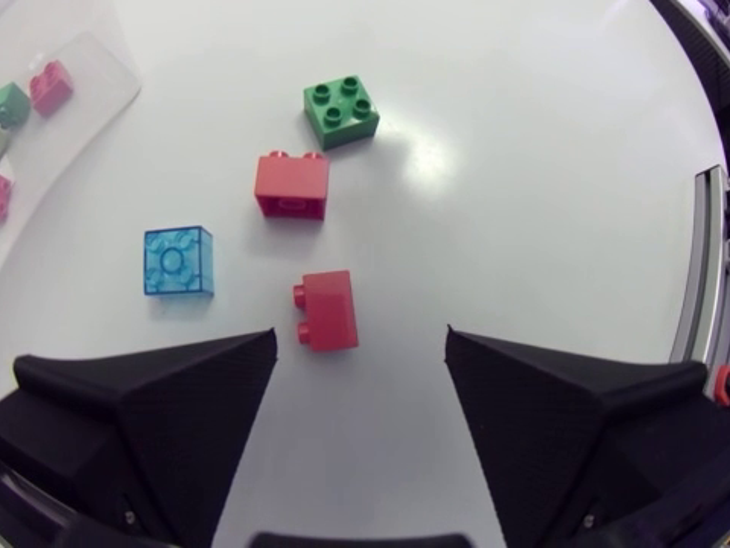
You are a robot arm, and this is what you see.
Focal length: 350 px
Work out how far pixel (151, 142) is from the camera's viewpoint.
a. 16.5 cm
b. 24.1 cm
a
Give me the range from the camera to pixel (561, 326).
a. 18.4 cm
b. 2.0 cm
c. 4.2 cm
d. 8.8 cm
a
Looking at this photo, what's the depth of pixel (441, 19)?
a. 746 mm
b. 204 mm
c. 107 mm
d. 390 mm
b
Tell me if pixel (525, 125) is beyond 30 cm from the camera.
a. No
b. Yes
a
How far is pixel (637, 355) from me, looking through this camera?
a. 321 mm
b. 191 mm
b
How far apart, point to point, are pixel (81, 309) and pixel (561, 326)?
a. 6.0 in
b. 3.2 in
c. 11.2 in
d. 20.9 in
c
